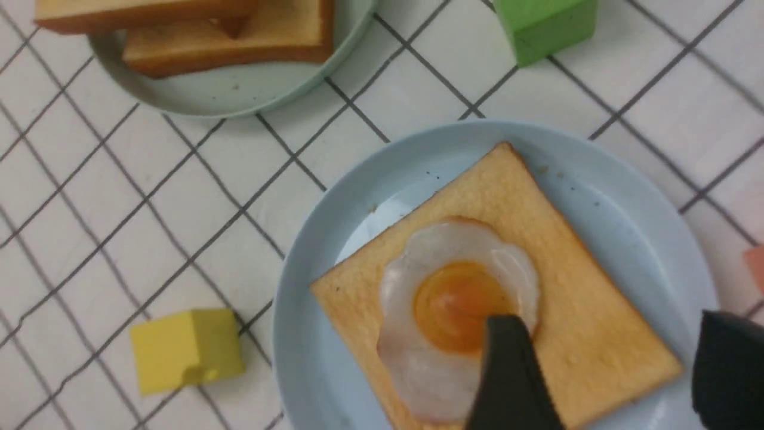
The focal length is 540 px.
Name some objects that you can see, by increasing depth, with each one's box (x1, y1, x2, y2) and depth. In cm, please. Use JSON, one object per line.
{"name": "toast slice", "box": [311, 142, 682, 430], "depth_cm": 21.6}
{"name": "fried egg", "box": [377, 218, 540, 423], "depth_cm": 22.7}
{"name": "light blue plate", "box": [273, 121, 717, 430], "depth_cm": 22.7}
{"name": "yellow block", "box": [130, 309, 244, 395], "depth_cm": 24.8}
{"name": "toast slice", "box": [123, 0, 334, 78], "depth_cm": 26.2}
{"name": "pale green plate", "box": [89, 0, 378, 118], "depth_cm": 29.0}

